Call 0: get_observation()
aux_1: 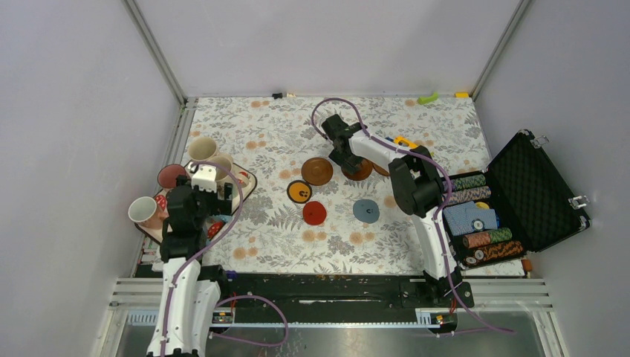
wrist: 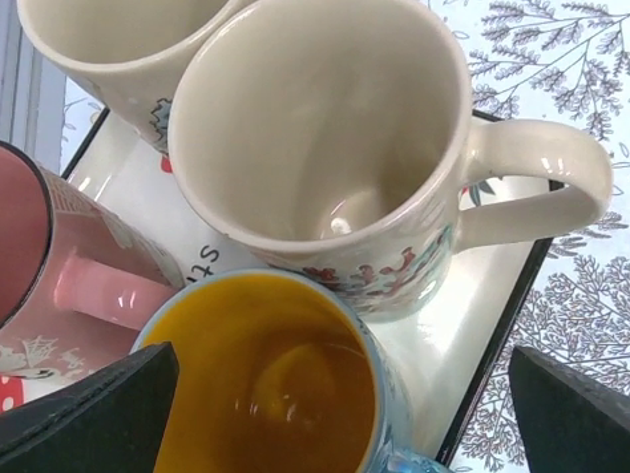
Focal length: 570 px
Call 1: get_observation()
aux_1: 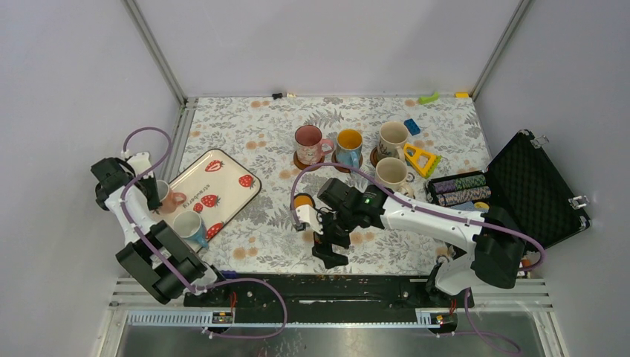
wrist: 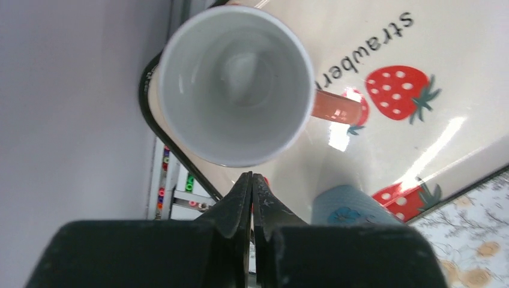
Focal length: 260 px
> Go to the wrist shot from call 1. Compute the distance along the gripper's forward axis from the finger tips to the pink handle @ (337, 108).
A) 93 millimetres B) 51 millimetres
A)
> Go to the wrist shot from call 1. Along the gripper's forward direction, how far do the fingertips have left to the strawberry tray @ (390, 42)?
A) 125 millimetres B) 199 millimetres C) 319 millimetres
A)
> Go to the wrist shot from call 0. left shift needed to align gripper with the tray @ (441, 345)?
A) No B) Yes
A)
